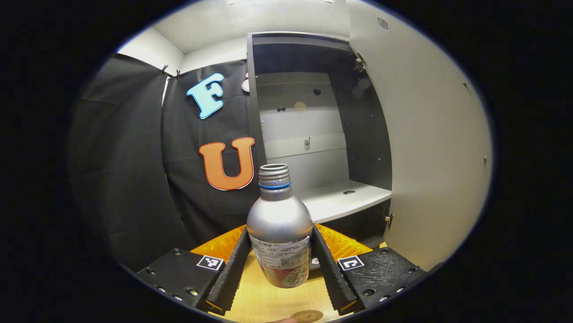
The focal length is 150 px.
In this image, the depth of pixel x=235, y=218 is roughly 69.7 cm.
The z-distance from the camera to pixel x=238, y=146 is 72.1 cm.
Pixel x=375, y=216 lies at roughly 41.2 cm from the camera.
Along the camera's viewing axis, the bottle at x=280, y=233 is 9.3 cm out.
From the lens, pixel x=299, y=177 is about 56.0 cm away.
